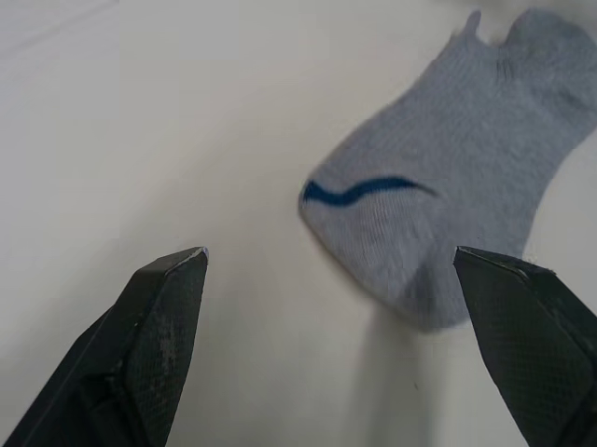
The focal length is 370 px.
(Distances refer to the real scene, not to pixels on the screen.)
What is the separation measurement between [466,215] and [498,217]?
0.048 feet

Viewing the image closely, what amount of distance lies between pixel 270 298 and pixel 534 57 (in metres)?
0.218

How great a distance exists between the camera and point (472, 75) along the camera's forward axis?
0.194m

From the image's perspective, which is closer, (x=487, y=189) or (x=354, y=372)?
(x=354, y=372)

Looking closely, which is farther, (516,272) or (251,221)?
(251,221)

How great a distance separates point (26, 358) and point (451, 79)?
0.206 meters

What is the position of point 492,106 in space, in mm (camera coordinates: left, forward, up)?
(-96, 181, 57)

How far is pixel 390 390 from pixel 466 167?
0.096m

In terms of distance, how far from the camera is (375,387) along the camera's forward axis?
0.104 m

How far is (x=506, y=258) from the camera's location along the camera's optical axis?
0.086m

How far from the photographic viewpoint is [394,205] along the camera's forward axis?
13.4 centimetres

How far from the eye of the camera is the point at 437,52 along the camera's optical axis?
0.203 meters

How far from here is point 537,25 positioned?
0.783 feet

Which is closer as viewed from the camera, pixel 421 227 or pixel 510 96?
pixel 421 227

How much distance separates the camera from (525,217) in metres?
0.146

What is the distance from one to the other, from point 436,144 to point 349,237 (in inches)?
2.54

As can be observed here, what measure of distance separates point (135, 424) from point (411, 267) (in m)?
0.091

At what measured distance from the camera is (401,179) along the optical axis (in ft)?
0.465

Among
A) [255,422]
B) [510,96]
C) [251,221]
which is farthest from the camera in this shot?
[510,96]

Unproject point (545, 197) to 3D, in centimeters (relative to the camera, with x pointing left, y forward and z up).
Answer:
(-10.5, 15.5, 1.0)

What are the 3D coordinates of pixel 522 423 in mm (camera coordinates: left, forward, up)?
(-44, 71, -40)

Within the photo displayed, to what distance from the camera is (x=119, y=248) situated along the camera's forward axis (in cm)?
11.2

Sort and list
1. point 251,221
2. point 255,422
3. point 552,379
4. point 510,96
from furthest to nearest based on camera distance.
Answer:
point 510,96 → point 251,221 → point 255,422 → point 552,379
